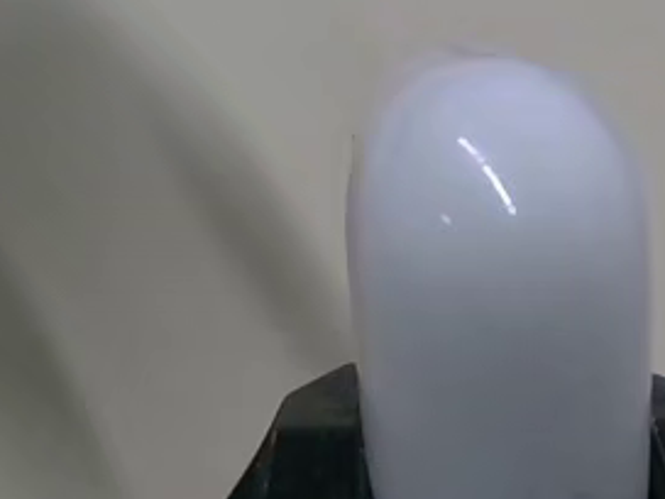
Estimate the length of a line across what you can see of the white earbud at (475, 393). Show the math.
Real size ≈ 2.0 cm
Endpoints: (362, 399), (648, 386)
Size in pixels = √((648 − 362)² + (399 − 386)²) = 286 px
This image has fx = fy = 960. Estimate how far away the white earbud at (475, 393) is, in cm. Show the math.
Depth = focal length × real size / size in pixels = 960 × 2.0 / 286 = 6.7 cm
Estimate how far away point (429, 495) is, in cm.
6.6
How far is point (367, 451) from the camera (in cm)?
7.1
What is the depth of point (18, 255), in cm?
18.0
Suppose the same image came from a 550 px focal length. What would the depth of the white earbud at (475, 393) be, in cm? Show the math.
Depth = focal length × real size / size in pixels = 550 × 2.0 / 286 = 3.8 cm
